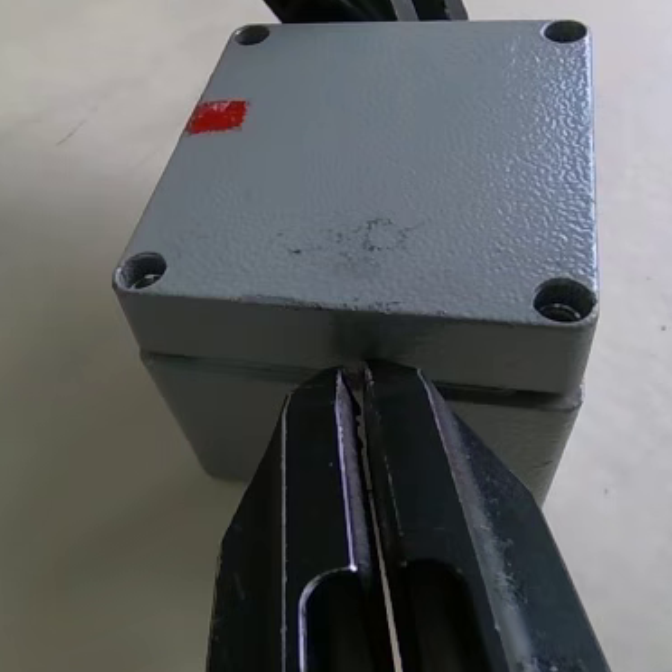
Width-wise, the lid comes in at 2.6 in.
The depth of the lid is 4.4 in.
